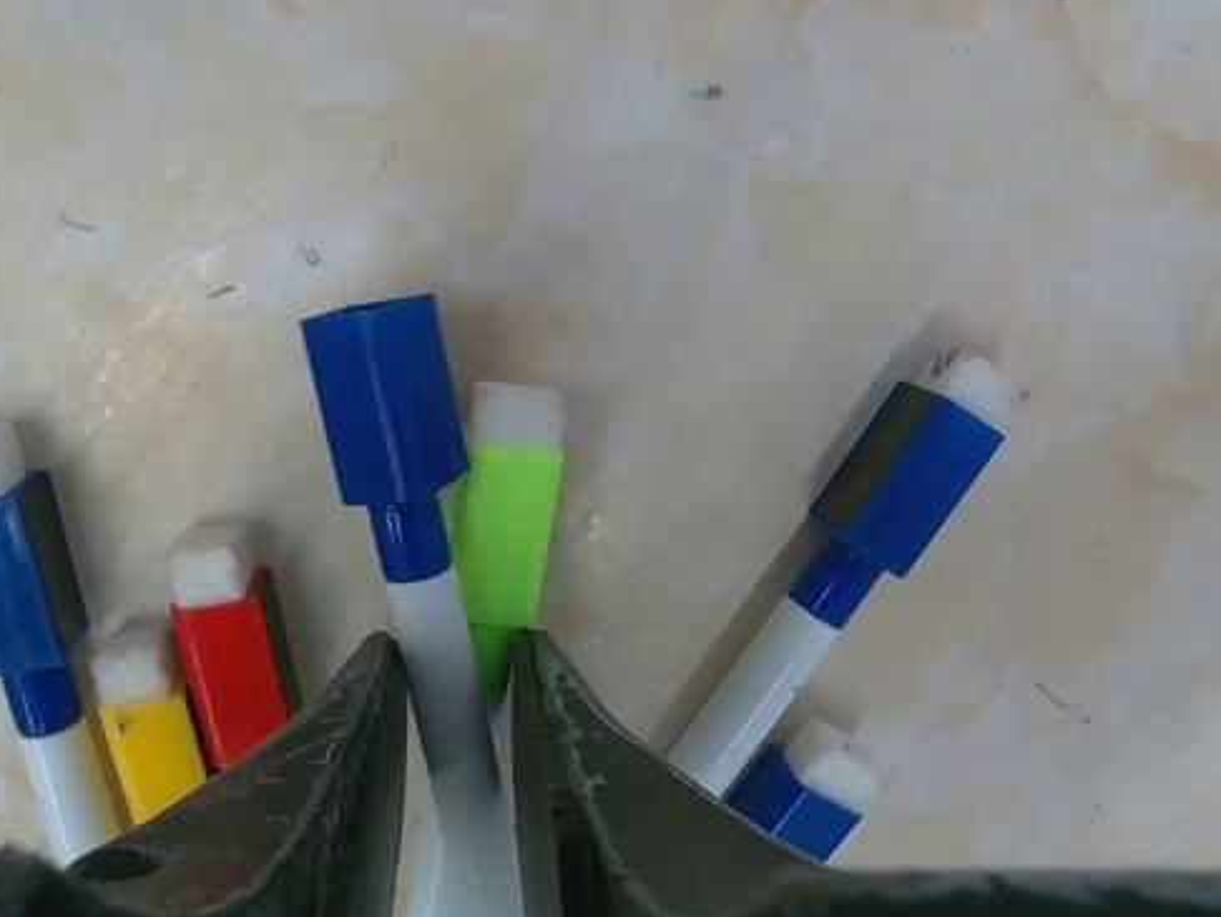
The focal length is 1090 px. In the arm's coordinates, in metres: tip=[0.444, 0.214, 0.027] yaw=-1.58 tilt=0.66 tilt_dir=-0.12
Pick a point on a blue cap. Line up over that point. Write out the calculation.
Blue cap: pixel (380, 363)
Where the gripper would land: (459, 659)
Error right in the image ≈ -0.010 m
Error up in the image ≈ 0.042 m
Image right, in the arm's axes = (cos(yaw), sin(yaw)) = (cos(-1.58), sin(-1.58)) = (-0.009, -1.000)
Image up, in the arm's axes = (-sin(yaw), cos(yaw)) = (1.000, -0.009)
Move = error right × image right + error up × image up = -0.010 × (-0.009, -1.000) + 0.042 × (1.000, -0.009) = (0.042, 0.010) m
Goal = tip + move = (0.444, 0.214) + (0.042, 0.010) = (0.486, 0.224) m
Length of the move = √(0.042² + 0.010²) = 0.043 m
Lined up already (within 0.02 m)? 0.043 ≥ 0.02, so no
